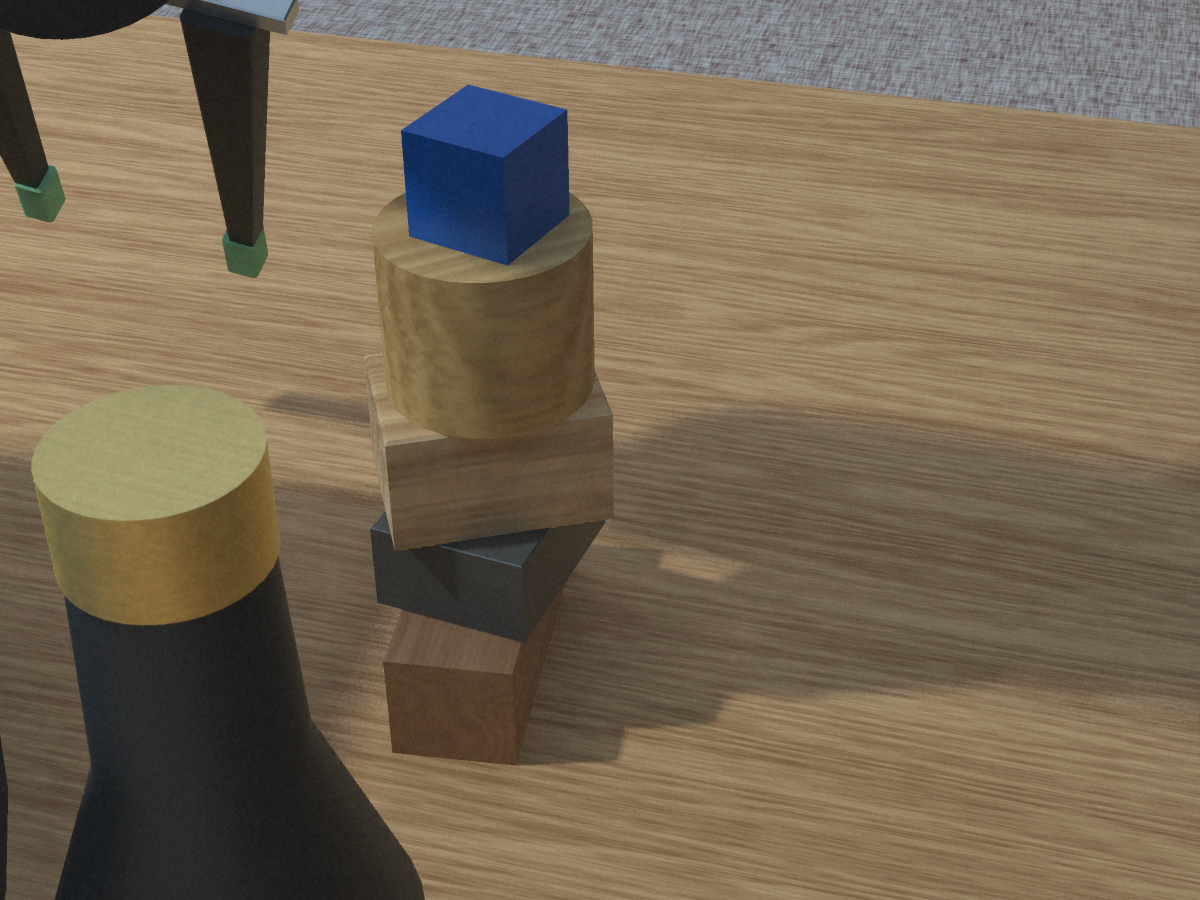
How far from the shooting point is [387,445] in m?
0.486

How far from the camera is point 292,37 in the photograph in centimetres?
91.7

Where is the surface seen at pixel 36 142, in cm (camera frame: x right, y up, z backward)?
(-16.9, 9.2, -58.0)

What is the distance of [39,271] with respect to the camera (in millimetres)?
743

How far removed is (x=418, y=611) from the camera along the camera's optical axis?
52.6 cm

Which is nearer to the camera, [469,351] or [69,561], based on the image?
[69,561]

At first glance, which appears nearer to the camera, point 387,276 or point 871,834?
point 387,276

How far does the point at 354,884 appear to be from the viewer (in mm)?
287

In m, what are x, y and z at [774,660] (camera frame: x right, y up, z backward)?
(0.050, -0.061, -0.560)

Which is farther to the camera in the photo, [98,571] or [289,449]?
[289,449]

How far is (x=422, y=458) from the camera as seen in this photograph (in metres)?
0.490

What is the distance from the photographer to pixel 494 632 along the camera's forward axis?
51.8 cm

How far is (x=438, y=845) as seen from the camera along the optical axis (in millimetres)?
503

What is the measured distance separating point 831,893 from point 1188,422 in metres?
0.248

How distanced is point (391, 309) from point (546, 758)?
134 mm

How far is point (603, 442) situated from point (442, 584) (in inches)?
2.33

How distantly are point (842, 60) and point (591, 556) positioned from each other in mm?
2397
